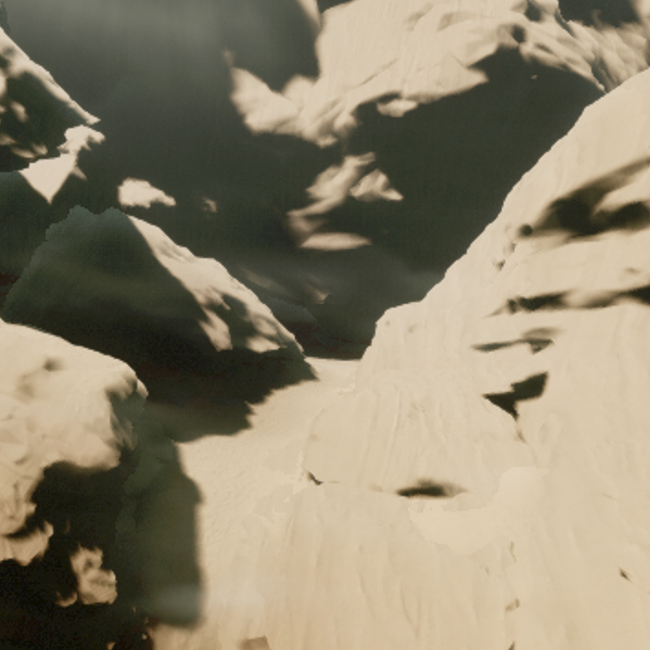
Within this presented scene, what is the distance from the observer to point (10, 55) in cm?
3457

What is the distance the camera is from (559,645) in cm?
1664

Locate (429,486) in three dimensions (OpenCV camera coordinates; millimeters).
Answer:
(4173, 6726, 24076)

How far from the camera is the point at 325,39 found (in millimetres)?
79225

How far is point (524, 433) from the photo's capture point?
101ft

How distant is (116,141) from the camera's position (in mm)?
68482

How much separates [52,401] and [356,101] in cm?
5878

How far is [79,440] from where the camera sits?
1989 cm

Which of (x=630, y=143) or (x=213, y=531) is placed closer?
(x=213, y=531)

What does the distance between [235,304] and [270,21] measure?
50586 millimetres

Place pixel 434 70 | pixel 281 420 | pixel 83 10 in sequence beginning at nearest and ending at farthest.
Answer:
pixel 281 420
pixel 434 70
pixel 83 10

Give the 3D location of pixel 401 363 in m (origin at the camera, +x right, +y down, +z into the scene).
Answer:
(5.00, 2.93, 41.36)

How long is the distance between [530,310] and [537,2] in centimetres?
5580

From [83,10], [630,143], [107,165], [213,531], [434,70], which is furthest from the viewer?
[83,10]

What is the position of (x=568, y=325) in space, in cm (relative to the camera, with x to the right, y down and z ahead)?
(1210, 35, 3230)

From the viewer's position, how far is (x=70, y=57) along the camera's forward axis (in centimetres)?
7535

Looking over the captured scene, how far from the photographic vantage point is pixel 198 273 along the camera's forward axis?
44.0 meters

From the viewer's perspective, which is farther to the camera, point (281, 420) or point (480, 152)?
point (480, 152)

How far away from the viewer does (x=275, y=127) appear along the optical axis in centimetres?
7427

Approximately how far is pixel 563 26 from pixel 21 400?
78.2m

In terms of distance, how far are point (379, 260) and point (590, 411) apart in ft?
163

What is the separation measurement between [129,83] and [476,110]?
132ft

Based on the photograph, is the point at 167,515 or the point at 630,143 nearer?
the point at 167,515
